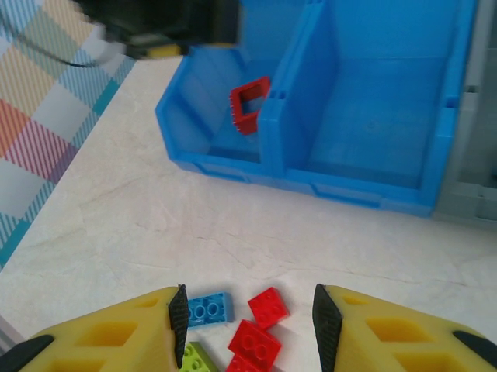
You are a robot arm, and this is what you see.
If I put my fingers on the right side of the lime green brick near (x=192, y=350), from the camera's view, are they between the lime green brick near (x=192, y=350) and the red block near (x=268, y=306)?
yes
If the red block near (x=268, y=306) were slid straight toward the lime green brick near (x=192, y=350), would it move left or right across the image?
left
